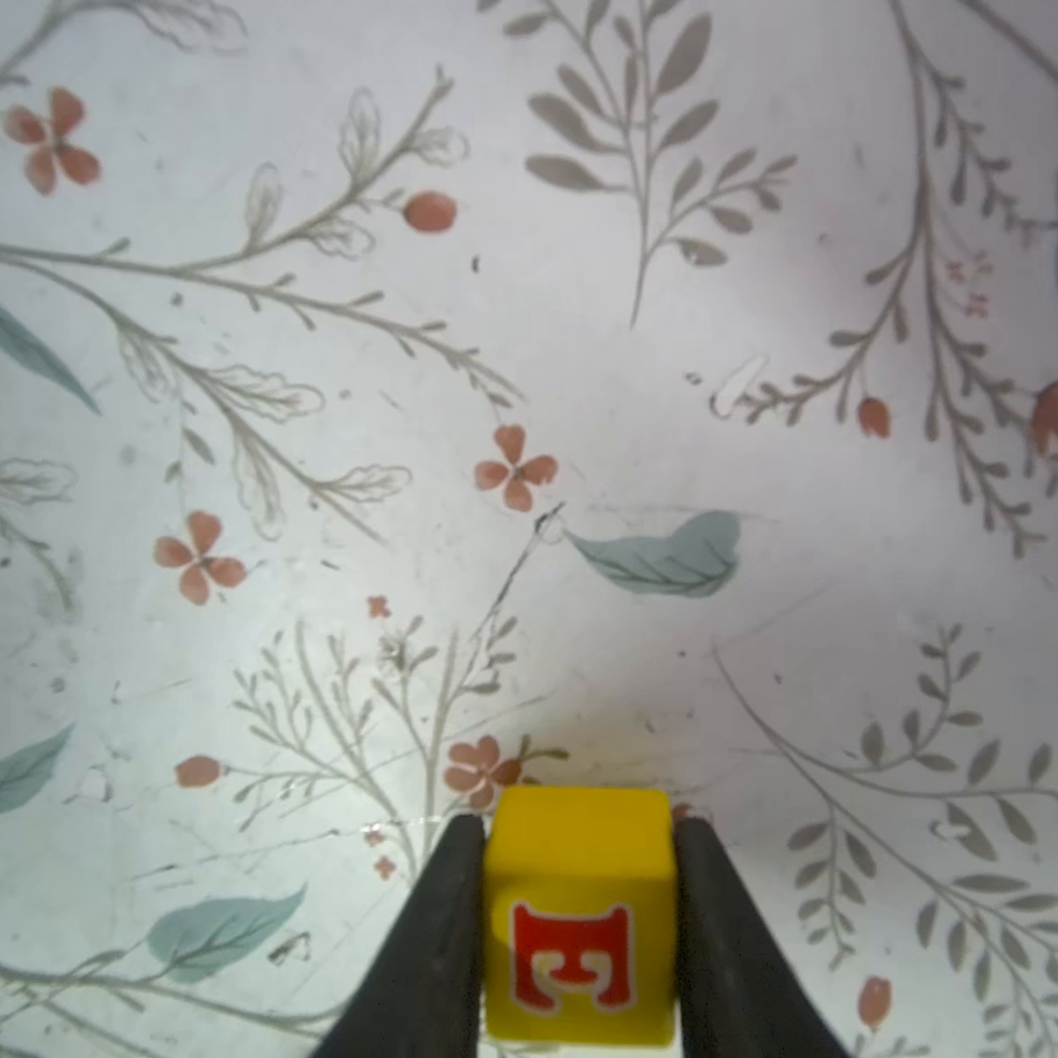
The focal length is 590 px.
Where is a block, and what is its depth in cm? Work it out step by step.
Location: (578, 865)
Edge pixels: (485, 913), (676, 918)
Span in the image = √((676 − 485)² + (918 − 913)²) = 191 px
Real span ≈ 2.6 cm
Depth = focal length × real span / span in the image = 590 × 2.6 / 191 = 8.0 cm
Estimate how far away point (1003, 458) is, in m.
0.096
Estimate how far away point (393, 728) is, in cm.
10.4
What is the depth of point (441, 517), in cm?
9.9
